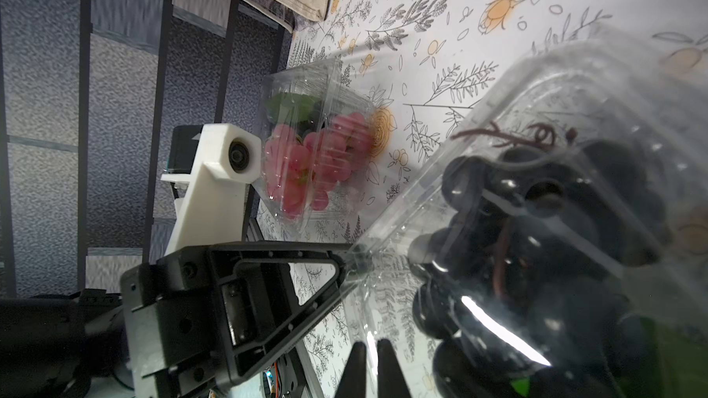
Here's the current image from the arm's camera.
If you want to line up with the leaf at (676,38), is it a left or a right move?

Easy: right.

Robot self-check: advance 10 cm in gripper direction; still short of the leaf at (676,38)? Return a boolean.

False

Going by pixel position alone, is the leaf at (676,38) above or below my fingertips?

The leaf at (676,38) appears above the fingertips in the photo.

